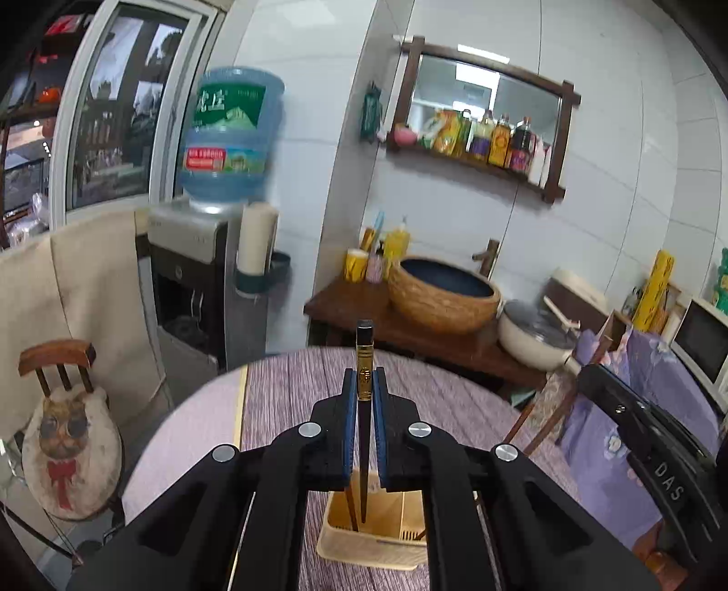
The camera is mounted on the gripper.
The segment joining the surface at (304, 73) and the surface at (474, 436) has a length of 106.0 cm.
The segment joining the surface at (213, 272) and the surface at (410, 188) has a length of 81.7 cm.
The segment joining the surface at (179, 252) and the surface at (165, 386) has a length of 62.2 cm.
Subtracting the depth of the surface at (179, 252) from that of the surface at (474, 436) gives -14.2 cm.
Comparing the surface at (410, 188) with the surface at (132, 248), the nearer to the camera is the surface at (132, 248).
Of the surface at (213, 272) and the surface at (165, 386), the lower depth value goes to the surface at (213, 272).
